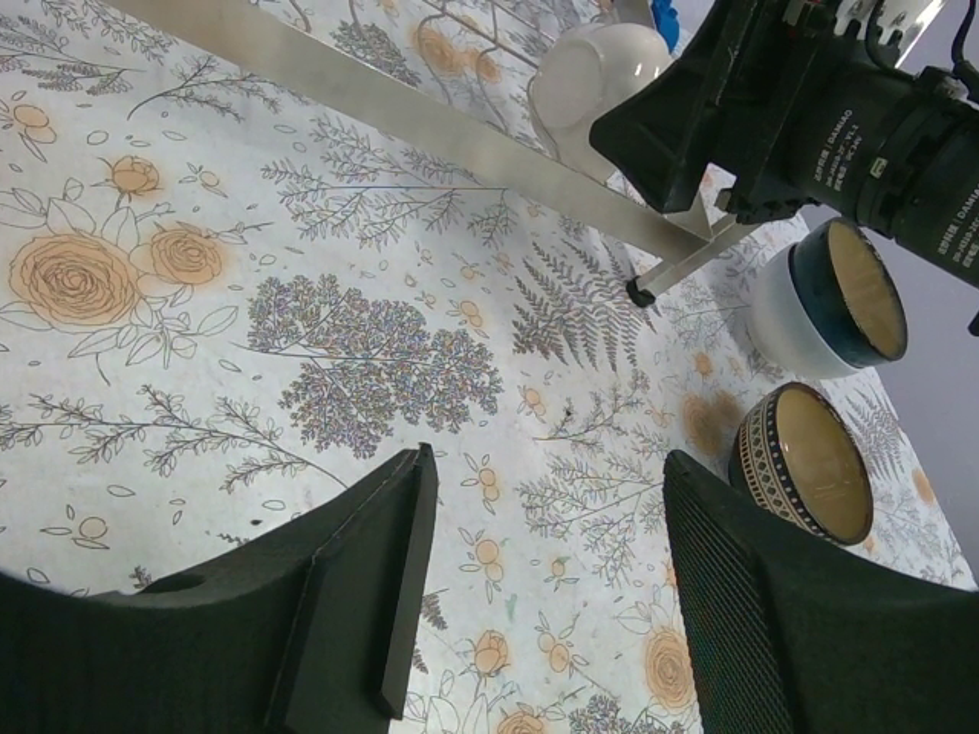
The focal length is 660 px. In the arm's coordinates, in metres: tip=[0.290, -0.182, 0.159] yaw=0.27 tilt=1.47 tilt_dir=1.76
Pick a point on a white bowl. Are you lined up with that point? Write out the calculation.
White bowl: at (787, 340)
Spot straight below the gripper: (297, 589)
Gap right in the image: about 0.326 m
Gap up in the image: about 0.241 m
Image right, in the arm's axes = (cos(yaw), sin(yaw)) = (cos(0.27), sin(0.27)) = (0.964, 0.267)
Image up, in the arm's axes = (-sin(yaw), cos(yaw)) = (-0.267, 0.964)
Move = gap right * image right + gap up * image up = 0.326 * (0.964, 0.267) + 0.241 * (-0.267, 0.964) = (0.250, 0.319) m
New position = tip + move = (0.290, -0.182) + (0.250, 0.319) = (0.540, 0.137) m
Length of the move = sqrt(0.250^2 + 0.319^2) = 0.405 m
Lined up (within 0.02 m)? 0.405 >= 0.02, so no
